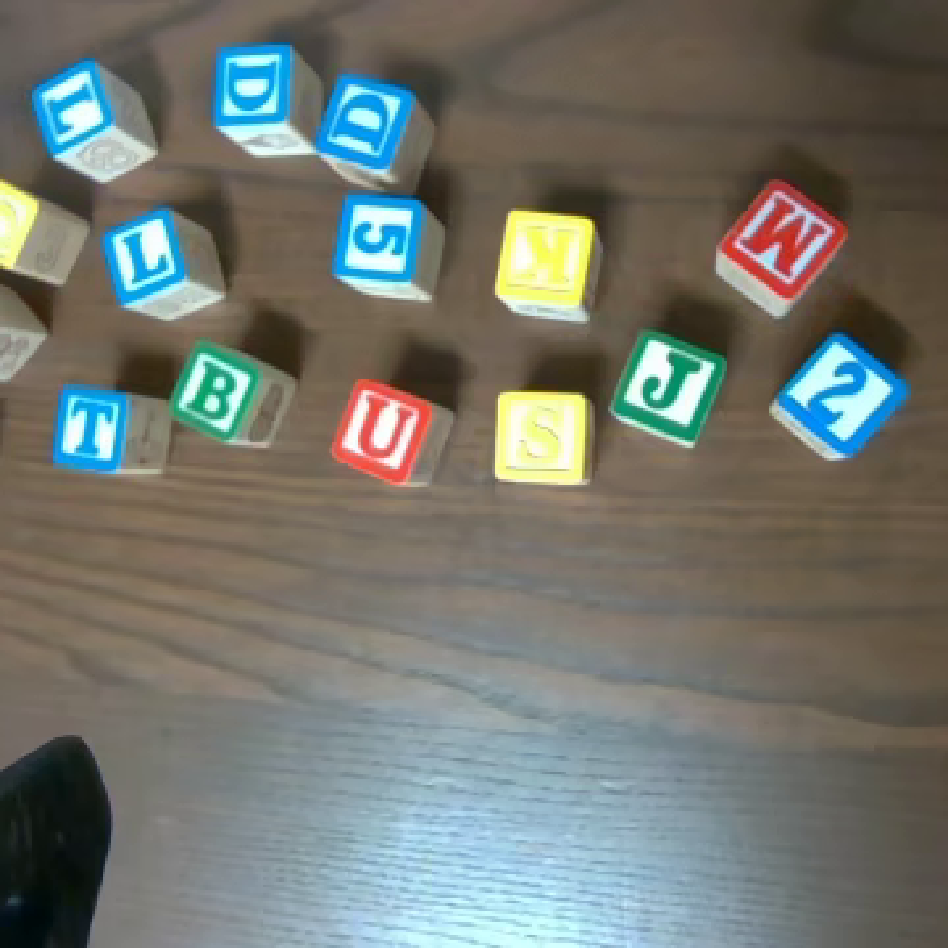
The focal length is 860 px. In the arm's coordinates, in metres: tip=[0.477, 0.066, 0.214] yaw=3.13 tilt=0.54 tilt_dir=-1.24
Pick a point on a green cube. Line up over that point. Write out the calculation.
Green cube: pixel (670, 377)
Where the gripper would land: (628, 614)
Gap right in the picture ≈ 0.016 m
Gap up in the picture ≈ 0.080 m
Picture right, in the arm's axes = (cos(yaw), sin(yaw)) = (cos(3.13), sin(3.13)) = (-1.000, 0.012)
Picture up, in the arm's axes = (-sin(yaw), cos(yaw)) = (-0.012, -1.000)
Move = gap right × picture right + gap up × picture up = 0.016 × (-1.000, 0.012) + 0.080 × (-0.012, -1.000) = (-0.017, -0.080) m
New position = tip + move = (0.477, 0.066) + (-0.017, -0.080) = (0.460, -0.014) m
Distance to move = √((-0.017)² + (-0.080)²) = 0.082 m
Lined up already (within 0.02 m)? 0.082 ≥ 0.02, so no
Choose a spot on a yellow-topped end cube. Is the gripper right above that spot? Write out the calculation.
Yellow-topped end cube: pixel (543, 456)
Where the gripper would land: (628, 614)
Gap right in the picture ≈ -0.027 m
Gap up in the picture ≈ 0.055 m
Picture right, in the arm's axes = (cos(yaw), sin(yaw)) = (cos(3.13), sin(3.13)) = (-1.000, 0.012)
Picture up, in the arm's axes = (-sin(yaw), cos(yaw)) = (-0.012, -1.000)
Move = gap right × picture right + gap up × picture up = -0.027 × (-1.000, 0.012) + 0.055 × (-0.012, -1.000) = (0.026, -0.055) m
New position = tip + move = (0.477, 0.066) + (0.026, -0.055) = (0.503, 0.011) m
Distance to move = √(0.026² + (-0.055)²) = 0.061 m
Lined up (within 0.02 m)? 0.061 ≥ 0.02, so no
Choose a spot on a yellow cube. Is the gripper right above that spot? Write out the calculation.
Yellow cube: pixel (3, 209)
Where the gripper would land: (628, 614)
Gap right in the picture ≈ -0.242 m
Gap up in the picture ≈ 0.154 m
Picture right, in the arm's axes = (cos(yaw), sin(yaw)) = (cos(3.13), sin(3.13)) = (-1.000, 0.012)
Picture up, in the arm's axes = (-sin(yaw), cos(yaw)) = (-0.012, -1.000)
Move = gap right × picture right + gap up × picture up = -0.242 × (-1.000, 0.012) + 0.154 × (-0.012, -1.000) = (0.240, -0.157) m
New position = tip + move = (0.477, 0.066) + (0.240, -0.157) = (0.717, -0.091) m
Distance to move = √(0.240² + (-0.157)²) = 0.287 m
Lined up (within 0.02 m)? 0.287 ≥ 0.02, so no
